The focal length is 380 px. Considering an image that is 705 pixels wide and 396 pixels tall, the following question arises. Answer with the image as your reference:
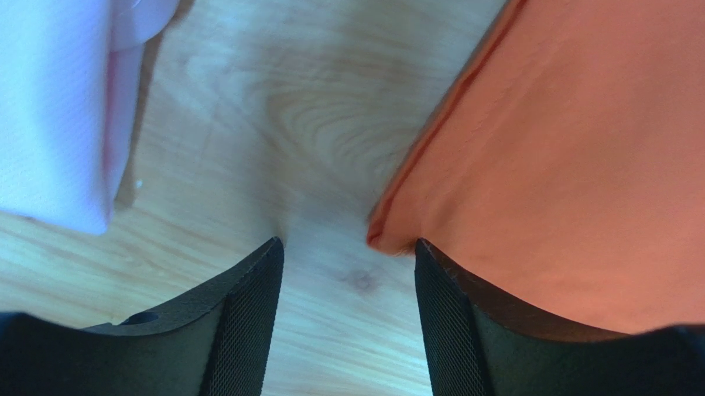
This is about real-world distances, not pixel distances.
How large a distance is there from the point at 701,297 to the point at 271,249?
20.0cm

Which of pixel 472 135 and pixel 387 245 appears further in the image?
pixel 387 245

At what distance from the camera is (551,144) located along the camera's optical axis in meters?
0.134

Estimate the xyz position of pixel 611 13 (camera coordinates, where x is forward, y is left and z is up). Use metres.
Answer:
(0.112, -0.077, 0.055)

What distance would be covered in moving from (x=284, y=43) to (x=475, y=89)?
0.202ft

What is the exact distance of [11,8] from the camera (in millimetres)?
78

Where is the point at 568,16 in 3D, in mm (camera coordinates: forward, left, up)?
(112, -64, 54)

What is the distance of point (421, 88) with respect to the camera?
0.122 metres

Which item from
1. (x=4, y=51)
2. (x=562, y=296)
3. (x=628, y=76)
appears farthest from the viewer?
(x=562, y=296)

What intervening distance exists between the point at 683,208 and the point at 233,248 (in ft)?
0.590

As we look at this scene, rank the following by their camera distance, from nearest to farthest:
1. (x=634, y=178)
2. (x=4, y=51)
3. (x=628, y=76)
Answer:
(x=4, y=51) < (x=628, y=76) < (x=634, y=178)

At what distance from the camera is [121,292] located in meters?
0.163

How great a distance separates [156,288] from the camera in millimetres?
162

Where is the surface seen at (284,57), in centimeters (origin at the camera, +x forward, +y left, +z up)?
(11.5, 2.1, 4.3)

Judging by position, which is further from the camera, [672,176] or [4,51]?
[672,176]

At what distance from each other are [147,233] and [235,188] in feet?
0.138

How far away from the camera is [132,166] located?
0.132 meters

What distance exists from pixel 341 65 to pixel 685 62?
10.9cm

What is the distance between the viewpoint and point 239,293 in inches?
3.60

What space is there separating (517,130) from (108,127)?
5.10 inches

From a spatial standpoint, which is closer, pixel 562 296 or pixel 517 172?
pixel 517 172

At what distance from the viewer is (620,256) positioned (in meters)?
0.162

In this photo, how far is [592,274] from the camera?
0.167m
